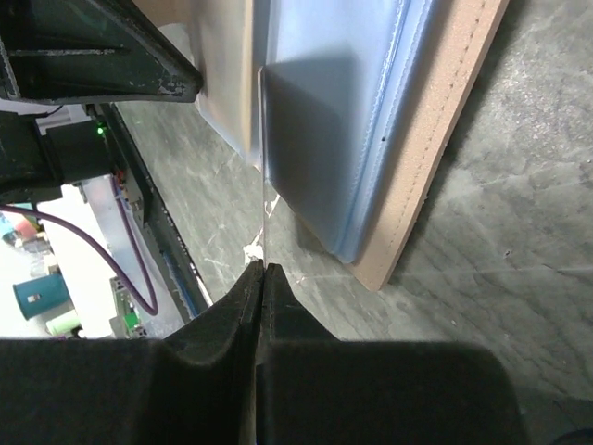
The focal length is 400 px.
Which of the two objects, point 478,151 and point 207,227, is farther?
point 207,227

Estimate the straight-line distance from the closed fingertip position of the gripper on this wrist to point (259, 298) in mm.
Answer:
43

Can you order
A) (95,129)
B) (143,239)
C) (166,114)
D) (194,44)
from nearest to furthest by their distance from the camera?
(194,44) < (166,114) < (95,129) < (143,239)

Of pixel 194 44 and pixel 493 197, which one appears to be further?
pixel 194 44

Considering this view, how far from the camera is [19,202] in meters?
0.38

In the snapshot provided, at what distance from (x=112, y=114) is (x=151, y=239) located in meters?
0.14

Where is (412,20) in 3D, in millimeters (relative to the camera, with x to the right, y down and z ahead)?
(27, -48, 95)

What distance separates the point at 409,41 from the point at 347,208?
5.6cm

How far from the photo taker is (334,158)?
0.446ft

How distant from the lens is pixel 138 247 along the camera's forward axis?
54.3 cm

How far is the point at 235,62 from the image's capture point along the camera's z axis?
167mm

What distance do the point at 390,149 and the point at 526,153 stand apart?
34mm

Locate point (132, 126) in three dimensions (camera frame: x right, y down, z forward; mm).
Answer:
(-163, -95, 389)

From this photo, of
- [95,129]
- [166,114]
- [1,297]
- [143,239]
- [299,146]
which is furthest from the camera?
[1,297]

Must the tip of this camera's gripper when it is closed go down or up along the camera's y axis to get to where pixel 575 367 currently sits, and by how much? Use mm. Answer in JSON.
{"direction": "down", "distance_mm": 18}

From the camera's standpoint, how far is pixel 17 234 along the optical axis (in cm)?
284.1

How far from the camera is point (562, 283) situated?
0.321ft

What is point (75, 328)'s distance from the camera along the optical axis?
93.40 inches

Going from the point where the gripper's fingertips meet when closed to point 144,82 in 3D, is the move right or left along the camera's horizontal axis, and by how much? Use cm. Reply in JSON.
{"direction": "left", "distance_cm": 6.2}

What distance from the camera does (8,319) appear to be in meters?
2.35

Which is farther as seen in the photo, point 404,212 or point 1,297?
point 1,297

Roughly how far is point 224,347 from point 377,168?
0.07m

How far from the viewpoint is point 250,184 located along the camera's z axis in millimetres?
216

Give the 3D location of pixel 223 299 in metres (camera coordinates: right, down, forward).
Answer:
(-0.019, 0.020, 0.105)

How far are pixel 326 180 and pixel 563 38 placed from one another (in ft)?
0.26

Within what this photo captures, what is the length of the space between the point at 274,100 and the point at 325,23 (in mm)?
43

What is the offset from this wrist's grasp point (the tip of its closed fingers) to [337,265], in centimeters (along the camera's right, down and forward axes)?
(2.9, 0.0, 2.5)
